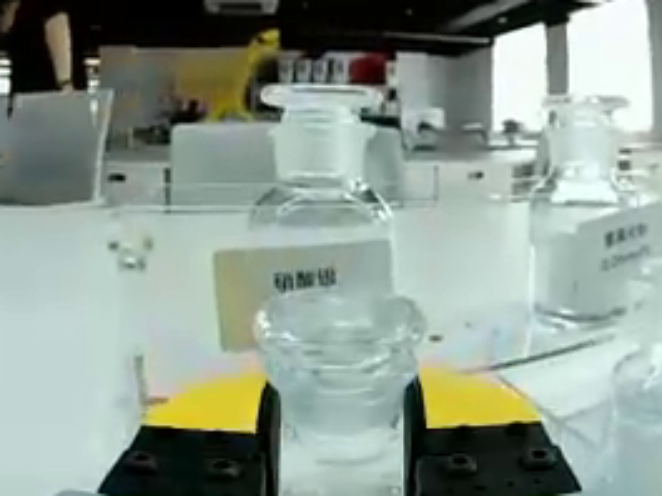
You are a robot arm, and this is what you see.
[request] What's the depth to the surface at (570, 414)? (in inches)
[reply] 5.7
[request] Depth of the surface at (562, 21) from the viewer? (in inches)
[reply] 195.5
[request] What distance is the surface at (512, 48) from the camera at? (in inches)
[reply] 198.8
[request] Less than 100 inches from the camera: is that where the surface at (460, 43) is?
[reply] No.
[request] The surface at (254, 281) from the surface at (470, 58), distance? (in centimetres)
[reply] 559.7
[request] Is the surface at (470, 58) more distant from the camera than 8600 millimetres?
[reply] No.
